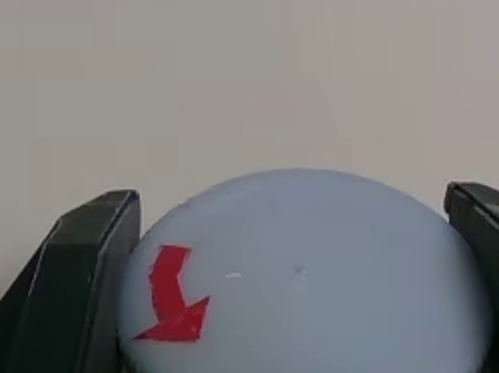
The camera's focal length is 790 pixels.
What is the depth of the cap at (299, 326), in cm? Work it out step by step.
Physical size ~ 4.6 cm
Edges: (120, 326), (490, 326)
Size in the image = 490 - 120 = 370 px
Depth = focal length * physical size / size in the image = 790 * 4.6 / 370 = 9.8 cm
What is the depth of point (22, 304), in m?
0.091
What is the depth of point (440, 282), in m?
0.102
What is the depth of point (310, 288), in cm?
10.0
